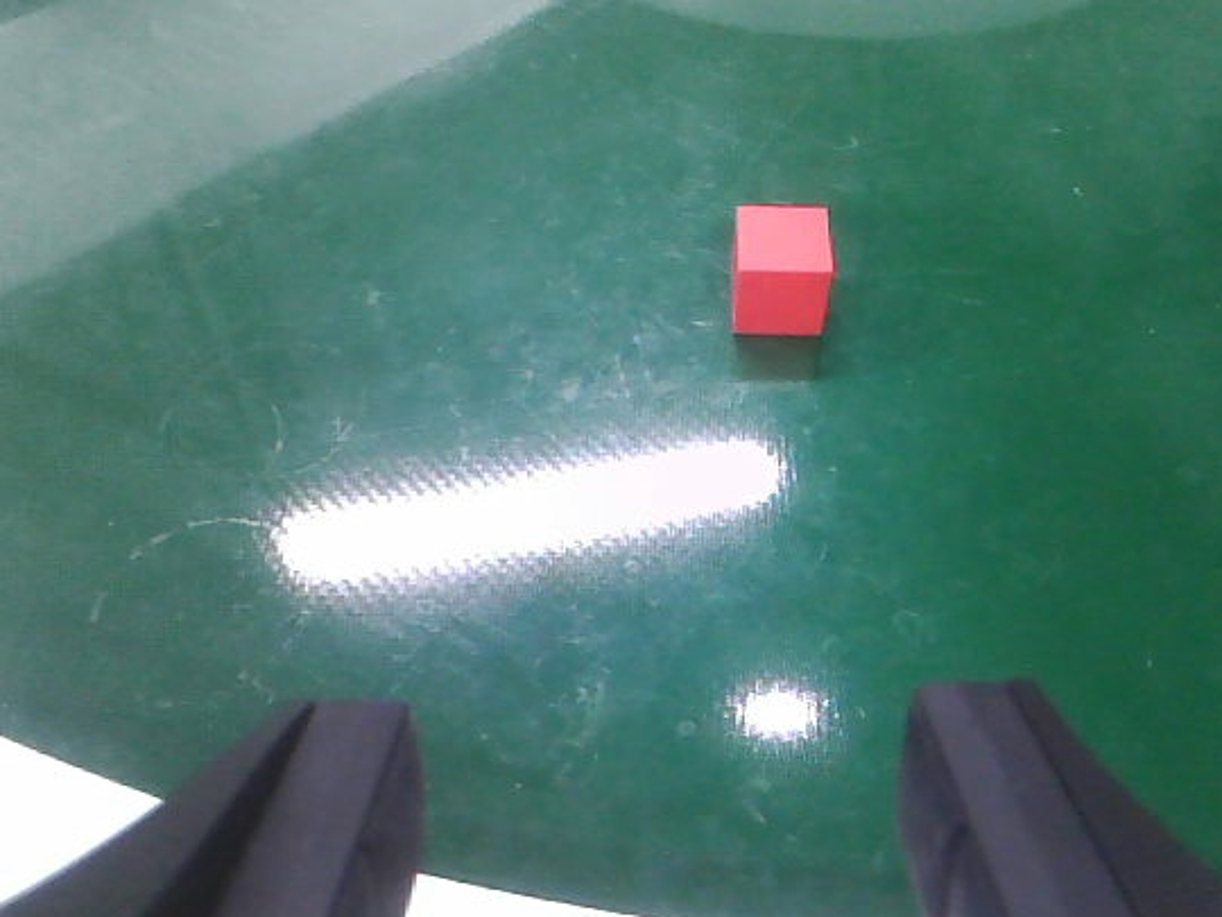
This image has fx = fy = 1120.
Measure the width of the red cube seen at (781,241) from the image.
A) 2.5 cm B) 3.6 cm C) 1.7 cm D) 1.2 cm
B
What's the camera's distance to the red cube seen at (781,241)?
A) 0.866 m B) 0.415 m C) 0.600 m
B
